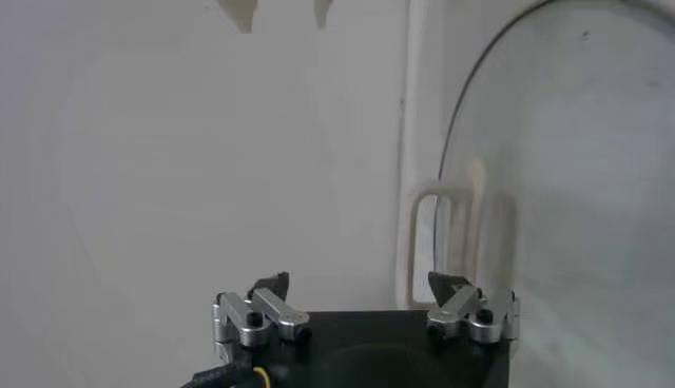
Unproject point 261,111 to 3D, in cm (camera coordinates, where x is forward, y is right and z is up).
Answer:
(56.5, -13.0, 14.0)

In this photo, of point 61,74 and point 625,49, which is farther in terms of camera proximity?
point 61,74

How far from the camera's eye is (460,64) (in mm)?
325

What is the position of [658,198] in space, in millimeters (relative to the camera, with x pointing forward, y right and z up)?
(127, 117, -1)

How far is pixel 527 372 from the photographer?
20.2 centimetres

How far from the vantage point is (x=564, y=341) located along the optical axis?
0.173 m

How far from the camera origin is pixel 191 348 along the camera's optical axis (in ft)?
2.077

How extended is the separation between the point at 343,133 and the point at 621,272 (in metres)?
0.468

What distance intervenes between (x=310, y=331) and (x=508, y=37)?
219 mm

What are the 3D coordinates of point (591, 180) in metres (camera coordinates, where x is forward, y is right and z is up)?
(0.158, 0.115, 0.008)

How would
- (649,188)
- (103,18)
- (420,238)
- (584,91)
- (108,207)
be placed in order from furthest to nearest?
(108,207) → (103,18) → (420,238) → (584,91) → (649,188)

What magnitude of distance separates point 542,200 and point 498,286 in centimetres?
7.8

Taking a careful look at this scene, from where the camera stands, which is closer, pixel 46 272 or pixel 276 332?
pixel 276 332

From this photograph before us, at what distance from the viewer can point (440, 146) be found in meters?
0.378

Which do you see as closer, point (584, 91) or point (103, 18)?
point (584, 91)

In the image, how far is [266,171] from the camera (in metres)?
0.582

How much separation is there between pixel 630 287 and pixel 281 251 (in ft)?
1.713

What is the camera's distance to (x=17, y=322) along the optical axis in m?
0.617

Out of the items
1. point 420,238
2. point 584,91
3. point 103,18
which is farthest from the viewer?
point 103,18

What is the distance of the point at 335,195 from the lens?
1.942 feet

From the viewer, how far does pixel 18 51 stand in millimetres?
541

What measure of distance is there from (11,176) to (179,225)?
0.287 meters

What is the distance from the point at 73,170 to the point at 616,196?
70.9 centimetres
